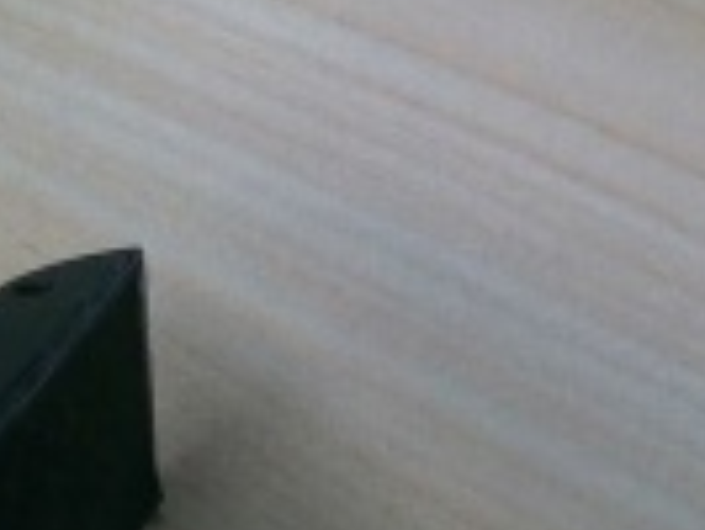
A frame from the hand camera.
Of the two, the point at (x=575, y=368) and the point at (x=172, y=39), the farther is the point at (x=172, y=39).
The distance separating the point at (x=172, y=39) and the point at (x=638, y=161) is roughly 54 mm.
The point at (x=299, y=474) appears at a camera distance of 108 mm.
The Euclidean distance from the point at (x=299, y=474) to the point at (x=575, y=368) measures 28 mm.
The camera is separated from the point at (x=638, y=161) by 121 mm.
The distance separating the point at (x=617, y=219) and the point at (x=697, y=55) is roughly 24 mm.
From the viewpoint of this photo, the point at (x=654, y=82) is 125 mm away.
